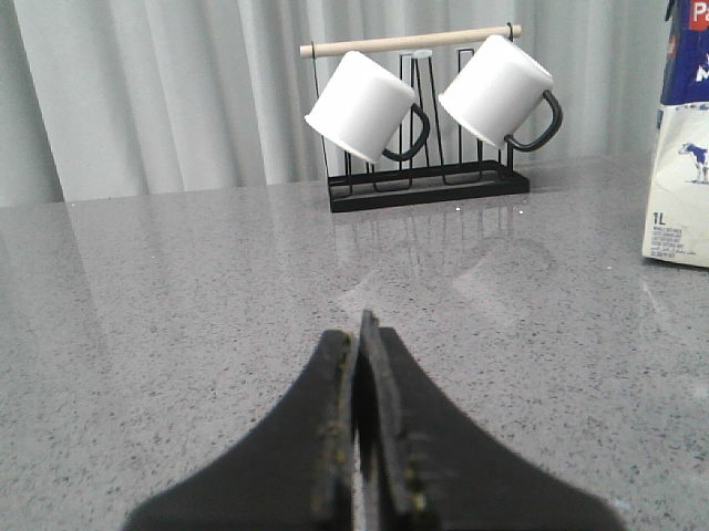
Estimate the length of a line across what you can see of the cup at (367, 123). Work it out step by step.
Real size ≈ 8.5 cm
Edges: (350, 152), (397, 78)
Size in pixels = √((397 − 350)² + (152 − 78)²) = 88 px
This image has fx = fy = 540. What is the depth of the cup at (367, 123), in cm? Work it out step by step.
Distance from the camera = focal length × real size / size in pixels = 540 × 8.5 / 88 = 52.2 cm
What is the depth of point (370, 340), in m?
0.113
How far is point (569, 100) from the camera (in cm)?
77.8
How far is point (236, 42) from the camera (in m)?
0.742
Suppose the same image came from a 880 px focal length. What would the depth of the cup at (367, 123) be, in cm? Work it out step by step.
Distance from the camera = focal length × real size / size in pixels = 880 × 8.5 / 88 = 85.0 cm
